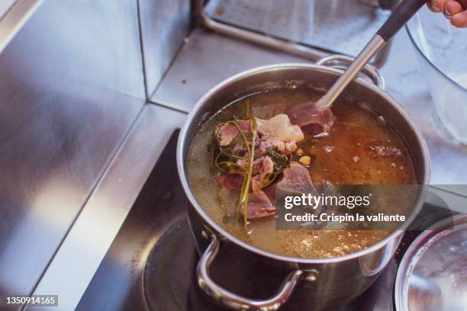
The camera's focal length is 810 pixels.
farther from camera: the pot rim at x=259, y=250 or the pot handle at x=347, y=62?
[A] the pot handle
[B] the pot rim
A
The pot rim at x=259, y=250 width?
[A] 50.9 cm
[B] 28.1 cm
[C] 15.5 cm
B
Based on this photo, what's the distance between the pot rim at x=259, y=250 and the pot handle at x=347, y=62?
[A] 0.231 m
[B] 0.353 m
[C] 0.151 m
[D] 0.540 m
B
